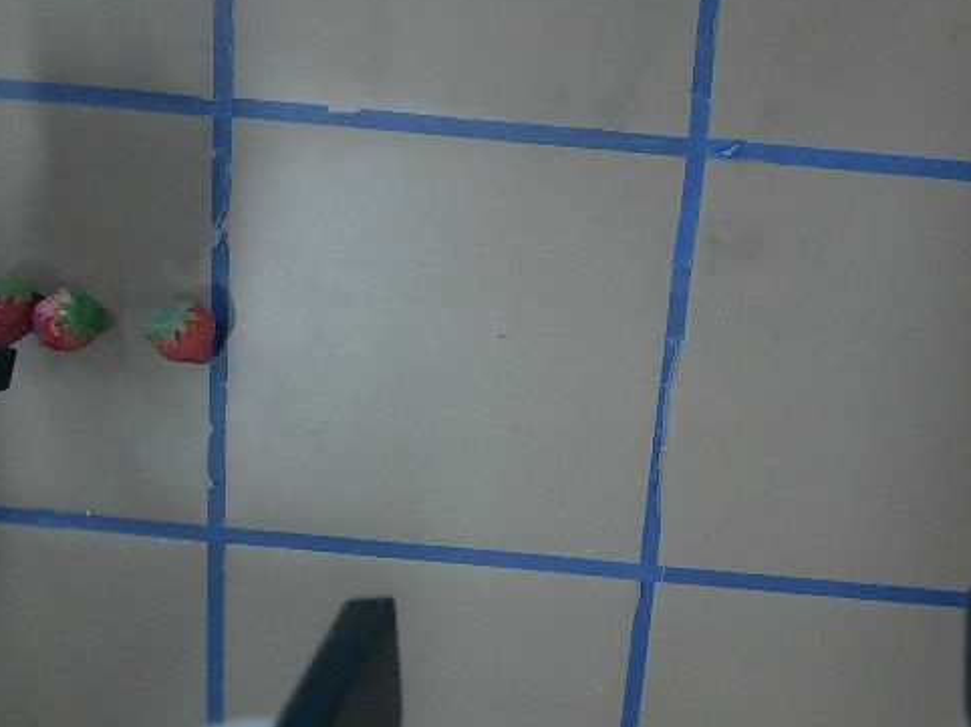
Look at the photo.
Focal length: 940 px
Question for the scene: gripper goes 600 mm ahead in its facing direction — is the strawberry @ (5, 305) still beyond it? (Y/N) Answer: N
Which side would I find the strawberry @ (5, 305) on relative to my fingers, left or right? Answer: left
